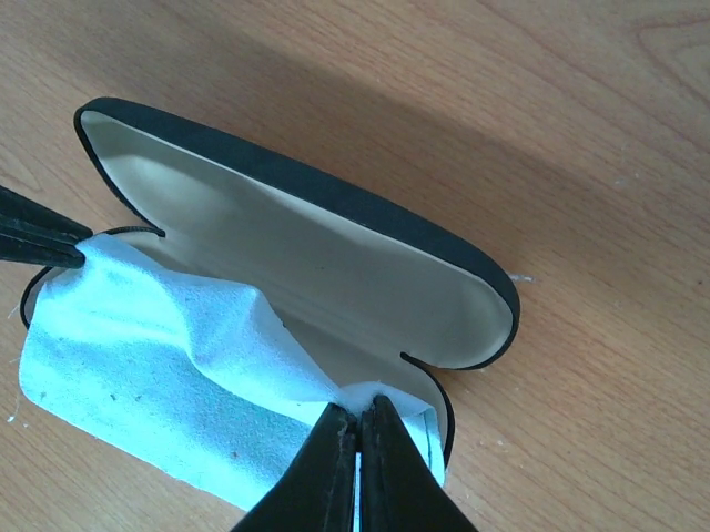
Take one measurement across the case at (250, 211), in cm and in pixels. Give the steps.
True size ≈ 15.2 cm
Opposite edges: (90, 102), (480, 367)
Size in pixels = √((480 − 90)² + (367 − 102)²) = 472 px
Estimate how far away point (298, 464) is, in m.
0.06
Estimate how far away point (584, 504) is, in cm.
15.0
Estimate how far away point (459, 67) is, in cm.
15.4
